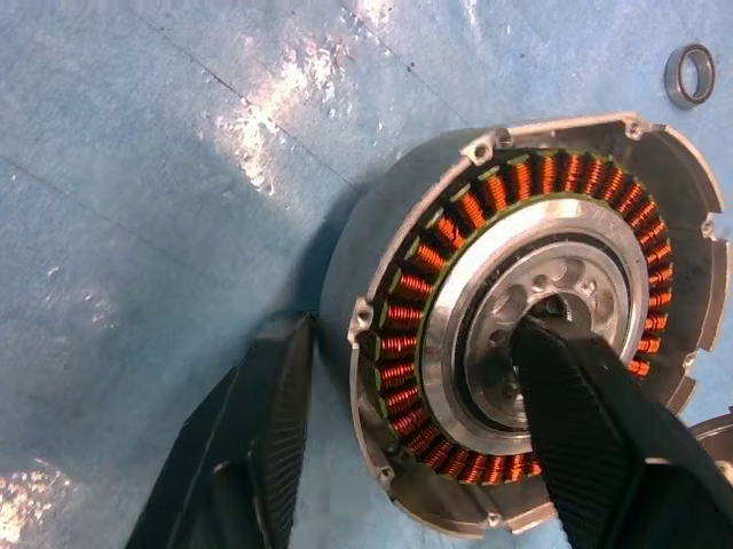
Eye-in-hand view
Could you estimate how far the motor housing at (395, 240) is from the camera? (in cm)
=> 8.3 centimetres
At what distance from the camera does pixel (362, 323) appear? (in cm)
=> 8.6 centimetres
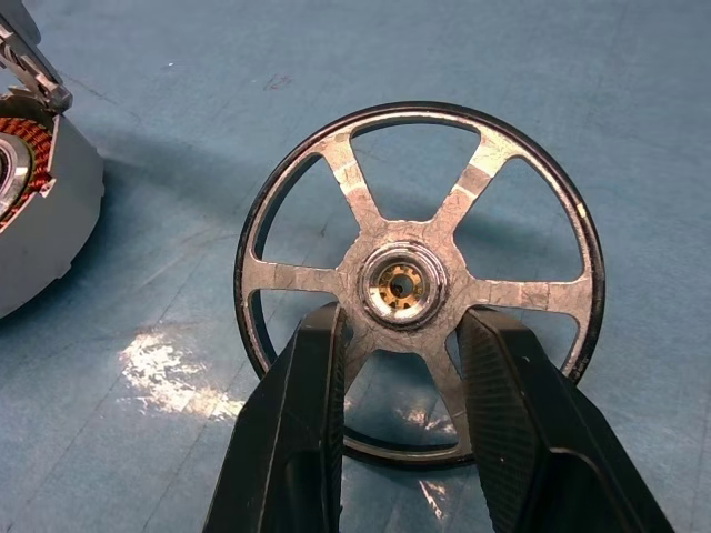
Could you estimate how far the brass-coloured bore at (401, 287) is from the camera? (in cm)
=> 9.7 centimetres
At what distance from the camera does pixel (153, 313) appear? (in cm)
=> 14.9 centimetres
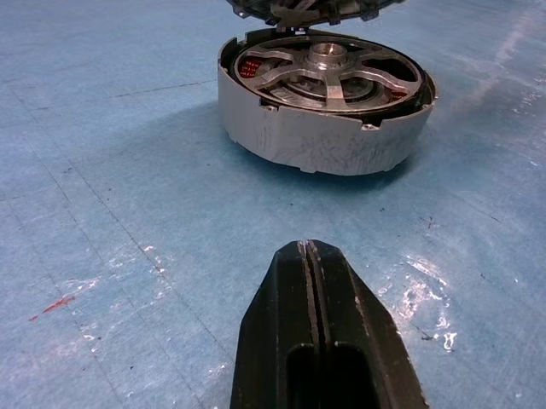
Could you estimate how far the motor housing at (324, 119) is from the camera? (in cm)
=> 11.6 centimetres
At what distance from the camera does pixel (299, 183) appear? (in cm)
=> 14.1 centimetres
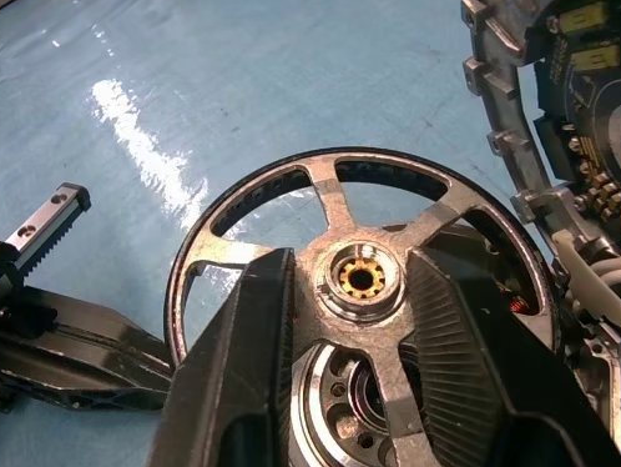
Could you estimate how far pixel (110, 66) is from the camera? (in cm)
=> 36.8 centimetres
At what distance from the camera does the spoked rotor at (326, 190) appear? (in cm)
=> 11.1 centimetres
